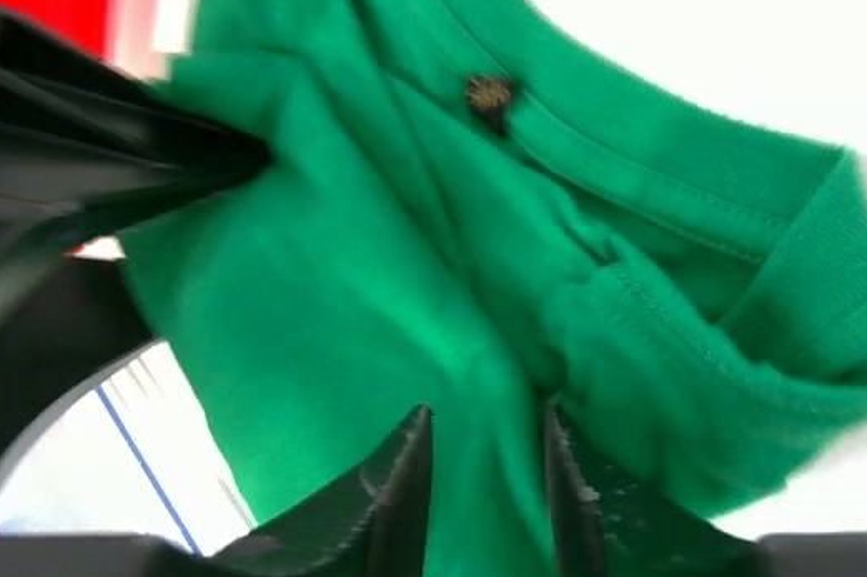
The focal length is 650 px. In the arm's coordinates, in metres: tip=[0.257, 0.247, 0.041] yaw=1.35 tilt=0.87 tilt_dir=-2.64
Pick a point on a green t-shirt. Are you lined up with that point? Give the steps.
Green t-shirt: at (383, 266)
Spot straight below the gripper: (515, 410)
Offset right in the image ≈ -0.045 m
Offset up in the image ≈ 0.031 m
Image right, in the arm's axes = (cos(yaw), sin(yaw)) = (cos(1.35), sin(1.35)) = (0.219, 0.976)
Image up, in the arm's axes = (-sin(yaw), cos(yaw)) = (-0.976, 0.219)
Move = offset right × image right + offset up × image up = -0.045 × (0.219, 0.976) + 0.031 × (-0.976, 0.219) = (-0.040, -0.037) m
New position = tip + move = (0.257, 0.247) + (-0.040, -0.037) = (0.217, 0.210) m
Distance to move = √((-0.040)² + (-0.037)²) = 0.054 m
Lined up (within 0.02 m)? 0.054 ≥ 0.02, so no
